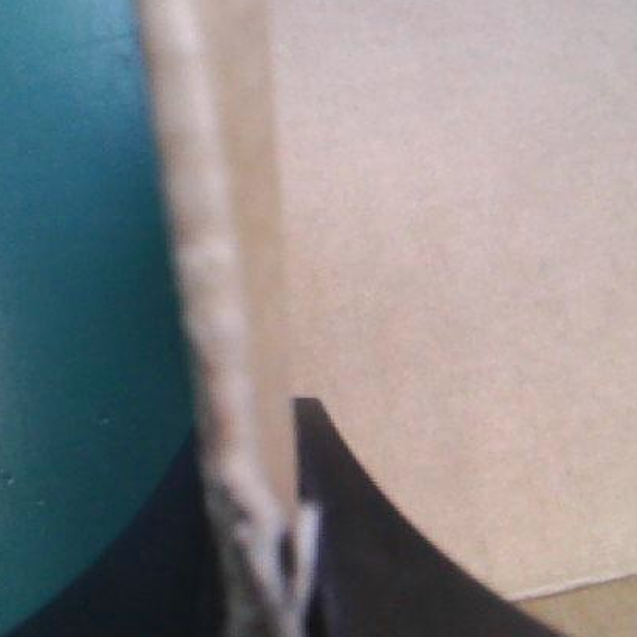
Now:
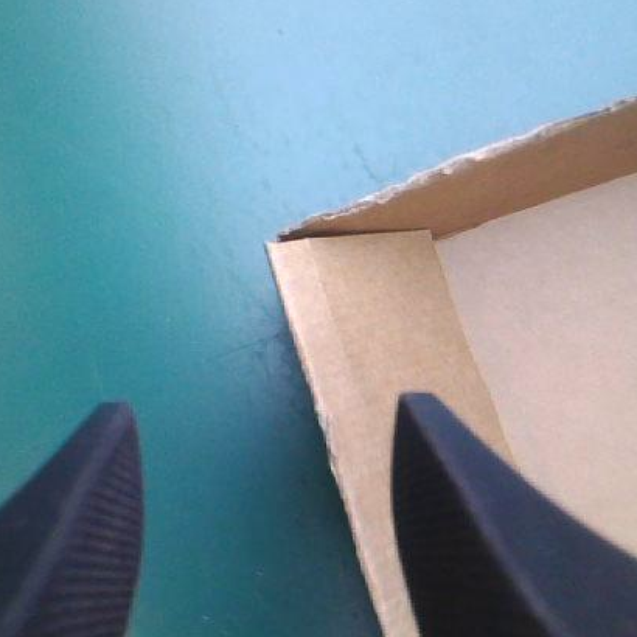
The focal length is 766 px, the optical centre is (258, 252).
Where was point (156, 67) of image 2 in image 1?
out of view
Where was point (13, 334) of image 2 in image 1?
out of view
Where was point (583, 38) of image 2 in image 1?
out of view
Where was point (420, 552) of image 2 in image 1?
on the gripper
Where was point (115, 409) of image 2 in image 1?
on the gripper
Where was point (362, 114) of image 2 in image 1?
out of view
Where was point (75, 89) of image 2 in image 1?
out of view
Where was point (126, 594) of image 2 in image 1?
on the gripper
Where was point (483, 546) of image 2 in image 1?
on the gripper
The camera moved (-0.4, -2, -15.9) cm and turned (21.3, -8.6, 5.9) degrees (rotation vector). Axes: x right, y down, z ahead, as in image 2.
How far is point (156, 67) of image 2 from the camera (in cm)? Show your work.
In image 1: out of view, so can't triangulate
Depth by eye ≈ 37.0 cm
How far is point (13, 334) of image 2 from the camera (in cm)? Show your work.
In image 1: out of view, so can't triangulate
Depth by eye ≈ 35.7 cm
